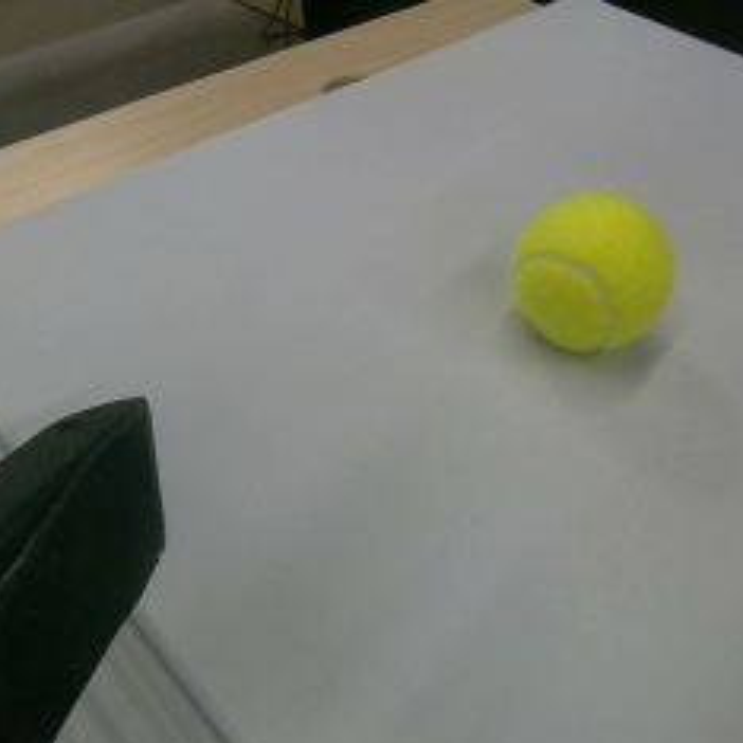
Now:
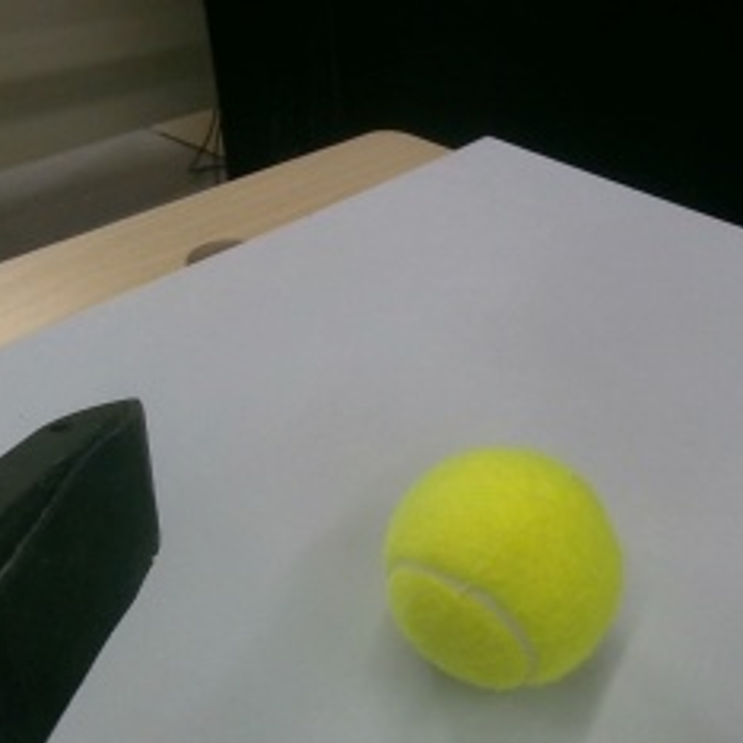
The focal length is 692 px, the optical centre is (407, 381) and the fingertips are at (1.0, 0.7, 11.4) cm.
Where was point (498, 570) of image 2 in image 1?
[595, 254]
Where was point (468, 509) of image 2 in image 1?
[576, 219]
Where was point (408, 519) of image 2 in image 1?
[532, 232]
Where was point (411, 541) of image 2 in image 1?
[534, 244]
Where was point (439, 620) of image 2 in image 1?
[553, 291]
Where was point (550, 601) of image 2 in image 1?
[627, 277]
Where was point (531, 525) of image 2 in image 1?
[618, 228]
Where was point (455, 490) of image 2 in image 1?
[566, 211]
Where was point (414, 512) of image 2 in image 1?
[537, 227]
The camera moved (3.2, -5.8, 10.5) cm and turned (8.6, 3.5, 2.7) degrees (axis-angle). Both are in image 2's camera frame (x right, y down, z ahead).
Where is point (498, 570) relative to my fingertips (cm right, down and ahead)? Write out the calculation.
Same point in image 1: (595, 254)
Lens distortion: small
With the camera's turn undone = (595, 254) rotated by (-8.6, -3.5, -2.7) degrees = (544, 353)
Parallax in y = 353 - 570 = -217 px
Pixels from centre = 353 - 381 = -28 px
Depth = (focal length * move down - pixels from centre * move ahead) / parallax = (692 * (-5.8) - (-28) * 10.5) / (-217) = (-4013.6 - (-294)) / (-217) = -3719.6 / (-217) = 17.1 cm
Right of the camera = (x - centre x) * depth / focal length = (498 - 407) * 17.1 / 692 = 2.2 cm
Down from the camera = (y - centre y) * depth / focal length = (570 - 381) * 17.1 / 692 = 4.7 cm
Offset = (right, down, depth) - fingertips = (2.2, 4.7, 17.1) - (1.0, 0.7, 11.4) = (1.2, 4.0, 5.7) cm
Would the fingertips close on that exact spot? no
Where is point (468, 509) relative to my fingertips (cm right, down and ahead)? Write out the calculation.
Same point in image 1: (576, 219)
Lens distortion: small
With the camera's turn undone = (576, 219) rotated by (-8.6, -3.5, -2.7) degrees = (523, 320)
Parallax in y = 320 - 509 = -189 px
Pixels from centre = 320 - 381 = -61 px
Depth = (focal length * move down - pixels from centre * move ahead) / parallax = (692 * (-5.8) - (-61) * 10.5) / (-189) = (-4013.6 - (-640.5)) / (-189) = -3373.1 / (-189) = 17.8 cm
Right of the camera = (x - centre x) * depth / focal length = (468 - 407) * 17.8 / 692 = 1.6 cm
Down from the camera = (y - centre y) * depth / focal length = (509 - 381) * 17.8 / 692 = 3.3 cm
Offset = (right, down, depth) - fingertips = (1.6, 3.3, 17.8) - (1.0, 0.7, 11.4) = (0.6, 2.6, 6.4) cm
Would the fingertips close on that exact spot? no
